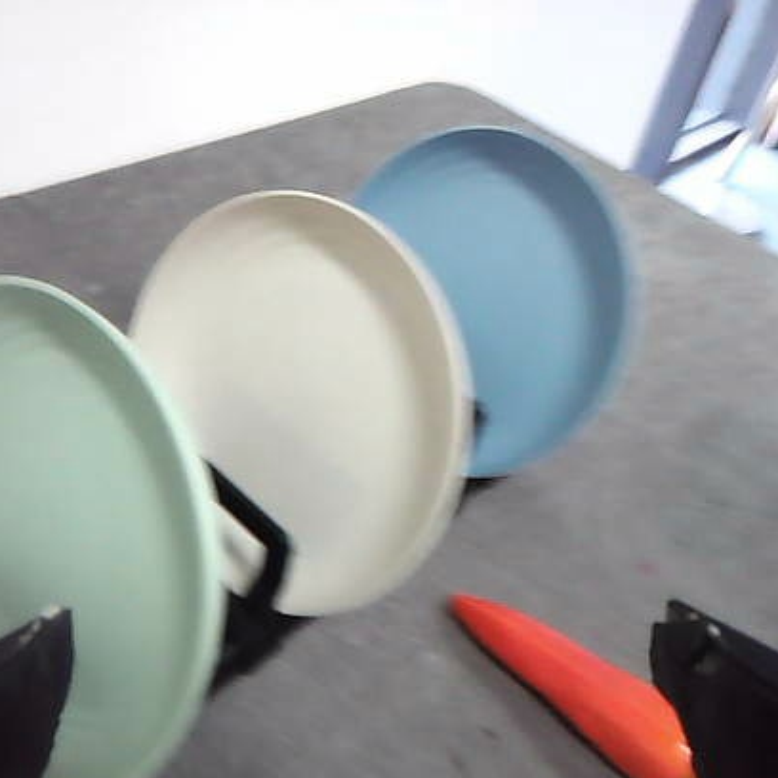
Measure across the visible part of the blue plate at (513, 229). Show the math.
Physical size ≈ 18.8 cm
Edge pixels: (453, 130), (577, 428)
Size in the image = sqrt((577 - 453)^2 + (428 - 130)^2) = 323 px
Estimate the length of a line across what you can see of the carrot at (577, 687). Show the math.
Physical size ≈ 3.5 cm
Edge pixels: (557, 710), (603, 659)
Size in the image = sqrt((603 - 557)^2 + (710 - 659)^2) = 69 px
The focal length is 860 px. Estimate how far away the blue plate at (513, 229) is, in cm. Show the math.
Depth = focal length * physical size / size in the image = 860 * 18.8 / 323 = 50.1 cm
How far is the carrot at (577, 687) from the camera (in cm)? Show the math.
Depth = focal length * physical size / size in the image = 860 * 3.5 / 69 = 43.6 cm
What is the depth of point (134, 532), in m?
0.347
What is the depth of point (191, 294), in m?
0.453
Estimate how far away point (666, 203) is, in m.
0.882
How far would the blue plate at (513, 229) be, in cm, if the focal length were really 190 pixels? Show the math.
Depth = focal length * physical size / size in the image = 190 * 18.8 / 323 = 11.1 cm
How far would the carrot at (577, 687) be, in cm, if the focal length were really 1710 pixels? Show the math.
Depth = focal length * physical size / size in the image = 1710 * 3.5 / 69 = 86.7 cm
